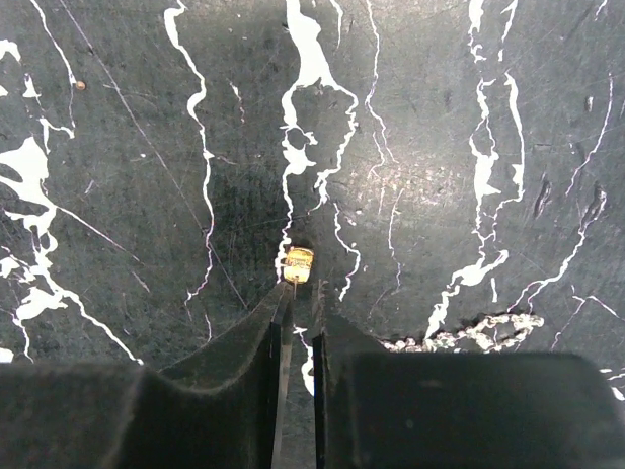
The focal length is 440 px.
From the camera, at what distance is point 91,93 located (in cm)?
13.5

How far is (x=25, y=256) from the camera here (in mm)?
156

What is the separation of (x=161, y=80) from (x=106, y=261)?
67 millimetres

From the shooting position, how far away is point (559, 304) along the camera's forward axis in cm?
17.6

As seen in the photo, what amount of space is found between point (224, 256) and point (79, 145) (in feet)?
0.193

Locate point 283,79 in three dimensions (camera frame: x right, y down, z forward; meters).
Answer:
(-0.009, -0.048, 0.136)

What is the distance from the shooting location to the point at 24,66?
5.16 inches

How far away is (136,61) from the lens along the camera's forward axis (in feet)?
0.433

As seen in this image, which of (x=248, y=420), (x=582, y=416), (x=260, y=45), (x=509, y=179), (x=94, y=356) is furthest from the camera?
(x=94, y=356)

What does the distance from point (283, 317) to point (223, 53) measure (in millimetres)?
81

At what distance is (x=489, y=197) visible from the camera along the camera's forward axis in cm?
15.5

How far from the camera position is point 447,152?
0.486 feet

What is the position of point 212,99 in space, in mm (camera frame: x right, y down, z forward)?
(-31, -42, 138)

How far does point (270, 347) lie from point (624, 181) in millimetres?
142

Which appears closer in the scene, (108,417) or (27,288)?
(108,417)

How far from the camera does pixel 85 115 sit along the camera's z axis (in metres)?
0.138

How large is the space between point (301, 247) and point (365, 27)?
7.5 centimetres

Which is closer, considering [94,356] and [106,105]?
[106,105]

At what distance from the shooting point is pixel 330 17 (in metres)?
0.130

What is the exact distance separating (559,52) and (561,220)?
0.195ft

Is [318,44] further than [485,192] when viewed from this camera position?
No

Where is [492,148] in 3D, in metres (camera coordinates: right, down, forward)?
(0.061, -0.029, 0.148)

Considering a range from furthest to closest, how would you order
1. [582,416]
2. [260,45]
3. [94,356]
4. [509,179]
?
[94,356]
[509,179]
[260,45]
[582,416]
